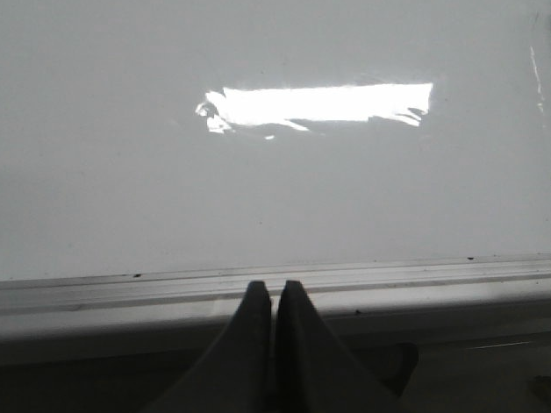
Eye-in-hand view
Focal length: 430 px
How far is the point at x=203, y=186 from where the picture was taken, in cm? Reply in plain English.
The z-distance from the camera to the point at x=203, y=186 is 17.3 centimeters.
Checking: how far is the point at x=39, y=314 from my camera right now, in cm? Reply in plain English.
In camera coordinates, the point at x=39, y=314 has a depth of 14.5 centimeters.
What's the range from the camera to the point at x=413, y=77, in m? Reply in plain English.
Looking through the camera, the point at x=413, y=77 is about 0.206 meters away.
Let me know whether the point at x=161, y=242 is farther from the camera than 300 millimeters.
No.
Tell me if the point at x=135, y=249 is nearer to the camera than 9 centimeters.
No.
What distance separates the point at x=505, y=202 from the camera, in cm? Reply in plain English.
Looking through the camera, the point at x=505, y=202 is about 20.0 centimeters away.
